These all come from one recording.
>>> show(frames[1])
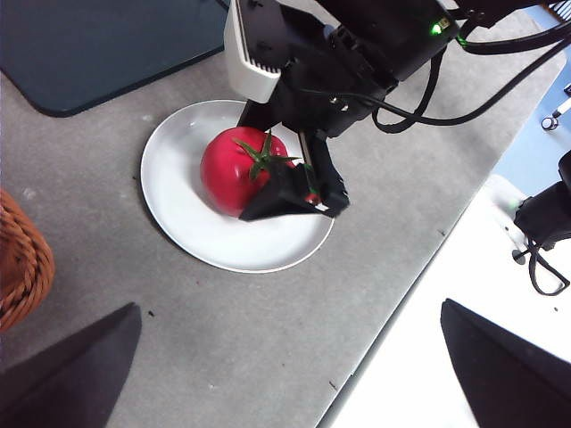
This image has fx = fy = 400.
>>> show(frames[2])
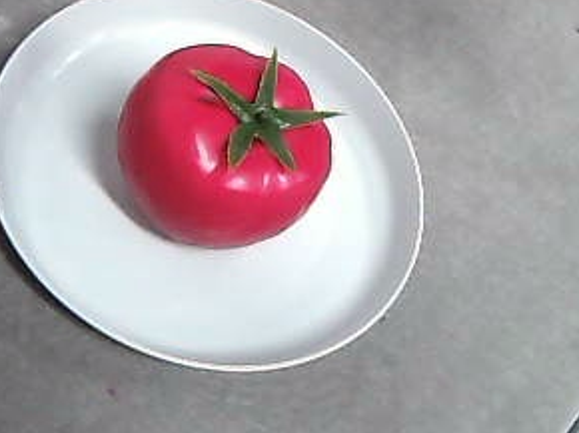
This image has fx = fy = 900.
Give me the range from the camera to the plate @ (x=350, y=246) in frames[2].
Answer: 0.402 meters.
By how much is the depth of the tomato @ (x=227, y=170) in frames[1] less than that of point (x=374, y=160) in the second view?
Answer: 0.099 meters.
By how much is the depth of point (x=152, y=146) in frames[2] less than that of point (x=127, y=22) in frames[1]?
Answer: 0.102 meters.
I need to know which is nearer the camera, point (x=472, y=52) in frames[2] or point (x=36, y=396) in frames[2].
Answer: Point (x=36, y=396) in frames[2].
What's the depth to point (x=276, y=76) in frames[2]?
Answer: 0.353 meters.
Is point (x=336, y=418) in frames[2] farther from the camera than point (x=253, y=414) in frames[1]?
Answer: Yes.
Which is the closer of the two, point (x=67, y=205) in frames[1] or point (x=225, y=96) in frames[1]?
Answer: Point (x=67, y=205) in frames[1].
